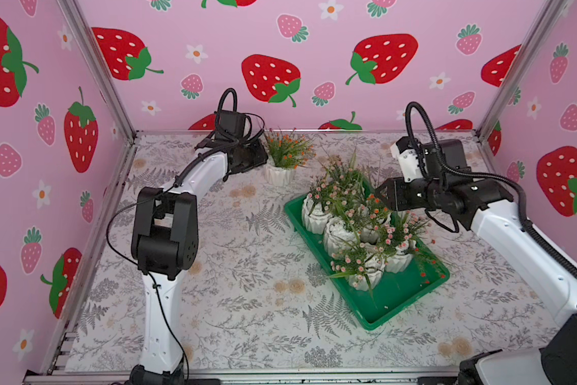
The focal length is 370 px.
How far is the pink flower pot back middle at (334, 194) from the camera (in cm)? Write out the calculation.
Actual span ≈ 22.3 cm
Opposite edges: (312, 231), (356, 158)
Span in the image = √((356 - 312)² + (231 - 158)²) = 85 px
Distance = focal length × actual span / span in the image = 370 × 22.3 / 85 = 97.1 cm
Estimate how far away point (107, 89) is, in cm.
109.7
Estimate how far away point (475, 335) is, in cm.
83.5
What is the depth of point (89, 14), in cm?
95.1
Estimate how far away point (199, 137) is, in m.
1.230
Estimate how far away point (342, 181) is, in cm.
93.8
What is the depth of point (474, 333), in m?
0.836
